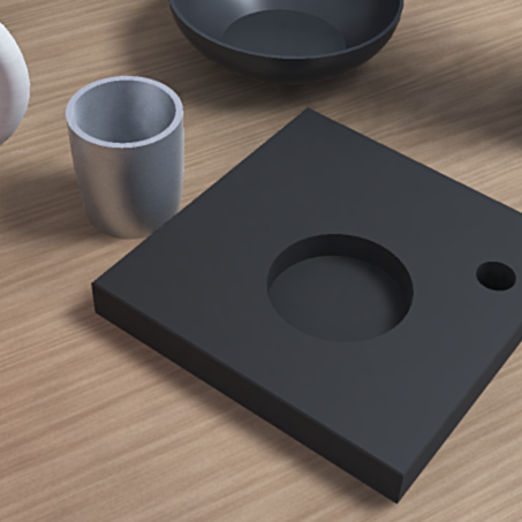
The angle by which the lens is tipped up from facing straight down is 44°.
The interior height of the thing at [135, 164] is 30 mm.
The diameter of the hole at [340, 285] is 41 mm.
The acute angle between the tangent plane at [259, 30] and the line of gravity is 90°.
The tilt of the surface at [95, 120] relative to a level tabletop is 89°.
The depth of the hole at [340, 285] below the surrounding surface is 9 mm.
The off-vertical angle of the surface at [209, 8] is 51°.
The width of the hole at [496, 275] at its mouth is 12 mm.
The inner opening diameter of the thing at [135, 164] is 29 mm.
